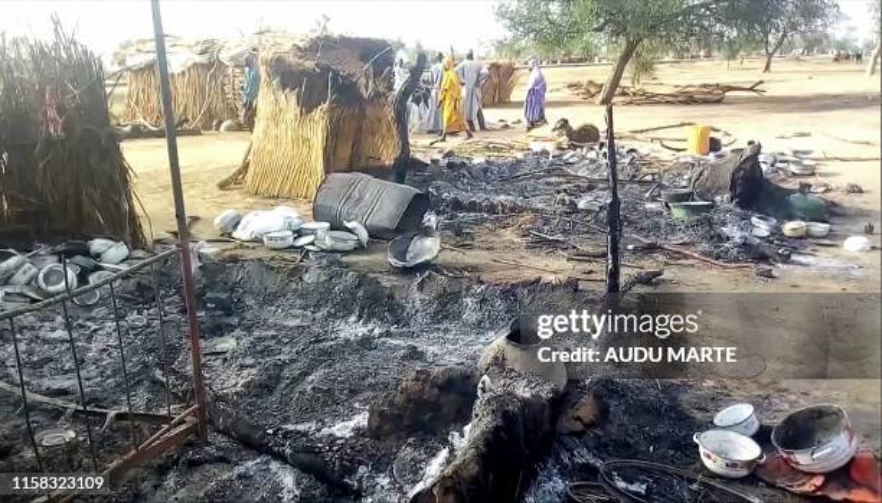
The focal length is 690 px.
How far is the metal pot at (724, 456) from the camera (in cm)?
308.2
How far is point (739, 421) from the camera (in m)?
3.307
